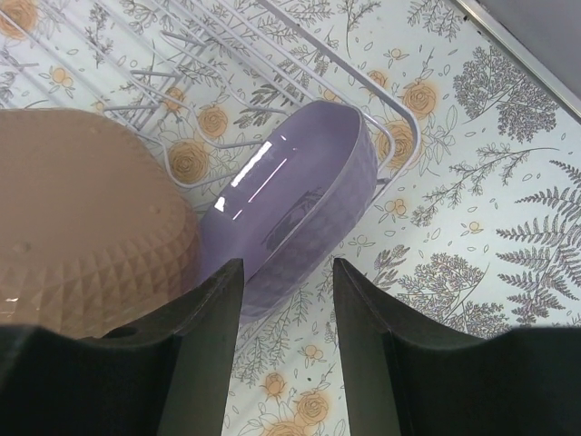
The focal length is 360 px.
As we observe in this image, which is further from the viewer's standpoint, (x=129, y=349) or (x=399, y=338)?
(x=399, y=338)

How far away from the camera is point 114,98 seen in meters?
0.312

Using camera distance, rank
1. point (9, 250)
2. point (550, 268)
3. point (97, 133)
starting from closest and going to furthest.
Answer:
1. point (9, 250)
2. point (97, 133)
3. point (550, 268)

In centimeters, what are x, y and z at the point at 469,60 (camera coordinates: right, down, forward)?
(14.8, -13.4, 29.2)

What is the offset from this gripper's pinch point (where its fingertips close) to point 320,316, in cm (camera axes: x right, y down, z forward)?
(2.7, 6.3, 16.0)

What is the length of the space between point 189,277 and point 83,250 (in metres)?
0.060

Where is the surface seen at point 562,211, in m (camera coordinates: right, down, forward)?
(0.226, -0.009, 0.293)

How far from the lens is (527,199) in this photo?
11.59 inches

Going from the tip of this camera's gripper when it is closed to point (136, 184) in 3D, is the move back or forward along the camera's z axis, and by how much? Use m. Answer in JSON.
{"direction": "forward", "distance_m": 0.041}

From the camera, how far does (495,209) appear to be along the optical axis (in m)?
0.296

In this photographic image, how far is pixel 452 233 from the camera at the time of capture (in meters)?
0.299

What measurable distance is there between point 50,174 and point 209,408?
138mm

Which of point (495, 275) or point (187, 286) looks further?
point (495, 275)

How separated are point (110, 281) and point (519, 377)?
15.9cm

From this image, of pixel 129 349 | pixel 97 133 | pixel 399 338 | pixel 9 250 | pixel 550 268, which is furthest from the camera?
pixel 550 268

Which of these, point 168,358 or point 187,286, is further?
point 187,286

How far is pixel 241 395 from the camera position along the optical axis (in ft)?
1.037

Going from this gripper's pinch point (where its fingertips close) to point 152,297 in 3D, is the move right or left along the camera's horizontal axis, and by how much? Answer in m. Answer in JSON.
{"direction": "left", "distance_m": 0.068}

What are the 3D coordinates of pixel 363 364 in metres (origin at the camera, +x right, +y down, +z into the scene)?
(0.018, 0.036, 0.089)

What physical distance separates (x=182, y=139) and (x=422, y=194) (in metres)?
0.211

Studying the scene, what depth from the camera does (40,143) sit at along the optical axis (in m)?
0.173

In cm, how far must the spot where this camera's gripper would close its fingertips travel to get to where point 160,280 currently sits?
7.0

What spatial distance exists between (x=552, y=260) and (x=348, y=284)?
27.0cm

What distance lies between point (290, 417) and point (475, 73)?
0.335 m

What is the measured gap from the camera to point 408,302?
0.304 m

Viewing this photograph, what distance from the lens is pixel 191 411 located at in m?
0.076

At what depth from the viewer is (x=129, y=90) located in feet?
1.019
